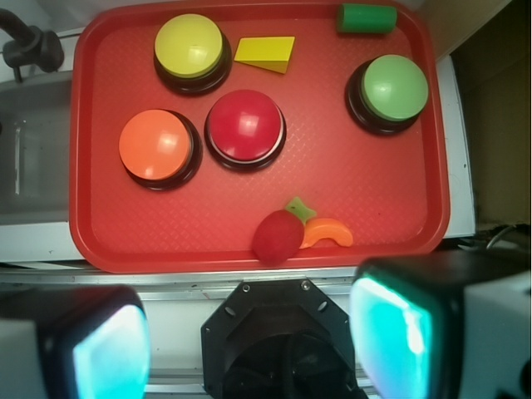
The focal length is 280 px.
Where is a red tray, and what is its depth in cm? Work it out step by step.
Location: (383, 184)
Endpoints: (71, 141), (441, 127)
Span in pixels = sqrt((441 - 71)^2 + (141 - 127)^2) = 370 px
Real span ≈ 40.8 cm
Depth = focal length * real span / span in pixels = 280 * 40.8 / 370 = 30.9 cm
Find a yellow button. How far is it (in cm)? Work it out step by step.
Location: (189, 39)
Endpoints: (155, 46), (222, 46)
Span in pixels = 222 - 155 = 67 px
Real span ≈ 7.0 cm
Depth = focal length * real span / span in pixels = 280 * 7.0 / 67 = 29.3 cm
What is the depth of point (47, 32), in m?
0.28
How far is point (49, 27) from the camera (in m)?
0.30
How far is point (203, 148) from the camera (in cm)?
29.9
